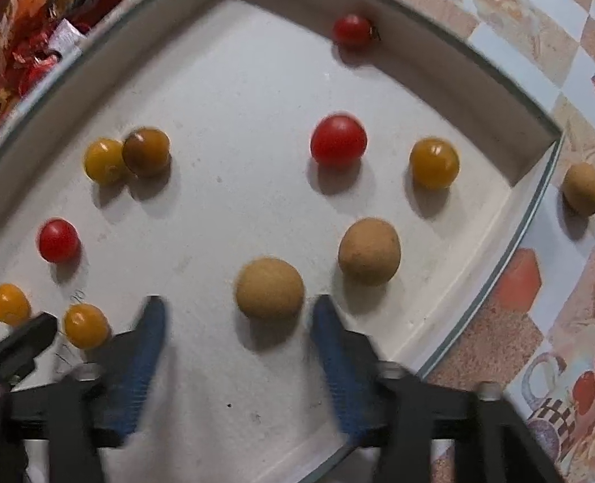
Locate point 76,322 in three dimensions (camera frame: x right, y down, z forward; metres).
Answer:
(-0.091, 0.036, 0.123)

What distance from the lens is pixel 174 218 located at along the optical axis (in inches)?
5.89

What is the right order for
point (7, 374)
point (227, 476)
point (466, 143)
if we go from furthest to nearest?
1. point (466, 143)
2. point (227, 476)
3. point (7, 374)

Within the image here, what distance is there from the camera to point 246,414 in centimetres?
13.5

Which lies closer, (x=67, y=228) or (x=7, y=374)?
(x=7, y=374)

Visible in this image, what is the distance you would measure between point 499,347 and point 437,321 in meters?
0.044

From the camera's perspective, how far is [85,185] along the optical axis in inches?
6.09

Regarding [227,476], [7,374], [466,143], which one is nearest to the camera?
[7,374]

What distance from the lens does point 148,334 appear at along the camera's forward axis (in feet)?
0.303

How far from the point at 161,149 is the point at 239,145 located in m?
0.036

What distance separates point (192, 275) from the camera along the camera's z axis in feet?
0.475

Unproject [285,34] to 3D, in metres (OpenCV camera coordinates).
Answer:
(-0.003, -0.113, 0.167)

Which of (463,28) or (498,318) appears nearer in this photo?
(498,318)

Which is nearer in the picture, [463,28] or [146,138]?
[146,138]

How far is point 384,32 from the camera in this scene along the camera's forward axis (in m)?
0.153

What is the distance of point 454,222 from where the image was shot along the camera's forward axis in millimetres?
147

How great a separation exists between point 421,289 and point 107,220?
148mm

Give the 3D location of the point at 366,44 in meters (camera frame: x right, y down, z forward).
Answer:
(0.039, -0.099, 0.155)

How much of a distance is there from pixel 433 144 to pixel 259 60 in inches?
3.87

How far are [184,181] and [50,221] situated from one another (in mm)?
69

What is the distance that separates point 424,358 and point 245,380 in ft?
0.237

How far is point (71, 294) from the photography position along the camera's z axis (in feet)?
0.473

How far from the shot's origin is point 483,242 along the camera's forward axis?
0.475ft
